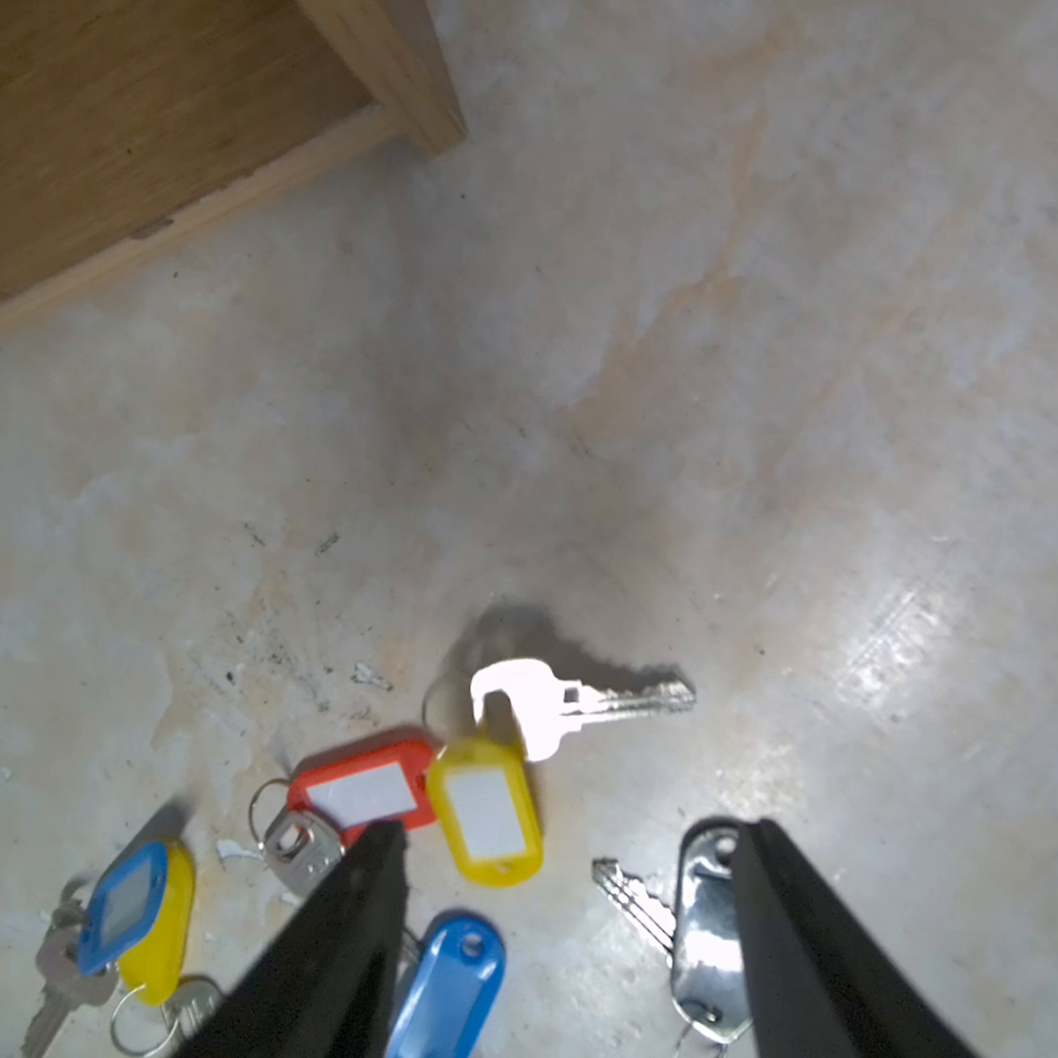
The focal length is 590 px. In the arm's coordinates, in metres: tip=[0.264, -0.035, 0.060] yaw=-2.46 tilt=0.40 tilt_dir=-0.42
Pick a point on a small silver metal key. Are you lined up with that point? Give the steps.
Small silver metal key: pixel (553, 703)
Going straight down, the gripper lands at: (588, 712)
Gap right in the image ≈ -0.009 m
Gap up in the image ≈ 0.002 m
Image right, in the arm's axes = (cos(yaw), sin(yaw)) = (cos(-2.46), sin(-2.46)) = (-0.777, -0.630)
Image up, in the arm's axes = (-sin(yaw), cos(yaw)) = (0.630, -0.777)
Move = gap right × image right + gap up × image up = -0.009 × (-0.777, -0.630) + 0.002 × (0.630, -0.777) = (0.008, 0.004) m
New position = tip + move = (0.264, -0.035) + (0.008, 0.004) = (0.272, -0.031) m
Length of the move = √(0.008² + 0.004²) = 0.009 m
Lined up (within 0.02 m)? 0.009 < 0.02, so yes
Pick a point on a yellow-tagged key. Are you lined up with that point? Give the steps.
Yellow-tagged key: pixel (476, 777)
Going straight down, the gripper lands at: (588, 712)
Gap right in the image ≈ -0.024 m
Gap up in the image ≈ -0.010 m
Image right, in the arm's axes = (cos(yaw), sin(yaw)) = (cos(-2.46), sin(-2.46)) = (-0.777, -0.630)
Image up, in the arm's axes = (-sin(yaw), cos(yaw)) = (0.630, -0.777)
Move = gap right × image right + gap up × image up = -0.024 × (-0.777, -0.630) + (-0.010) × (0.630, -0.777) = (0.012, 0.023) m
New position = tip + move = (0.264, -0.035) + (0.012, 0.023) = (0.276, -0.012) m
Length of the move = √(0.012² + 0.023²) = 0.026 m
Lined up (within 0.02 m)? 0.026 ≥ 0.02, so no
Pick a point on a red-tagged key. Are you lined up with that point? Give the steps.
Red-tagged key: pixel (364, 784)
Going straight down, the gripper lands at: (588, 712)
Gap right in the image ≈ -0.060 m
Gap up in the image ≈ -0.023 m
Image right, in the arm's axes = (cos(yaw), sin(yaw)) = (cos(-2.46), sin(-2.46)) = (-0.777, -0.630)
Image up, in the arm's axes = (-sin(yaw), cos(yaw)) = (0.630, -0.777)
Move = gap right × image right + gap up × image up = -0.060 × (-0.777, -0.630) + (-0.023) × (0.630, -0.777) = (0.032, 0.056) m
New position = tip + move = (0.264, -0.035) + (0.032, 0.056) = (0.296, 0.021) m
Length of the move = √(0.032² + 0.056²) = 0.064 m
Lined up (within 0.02 m)? 0.064 ≥ 0.02, so no
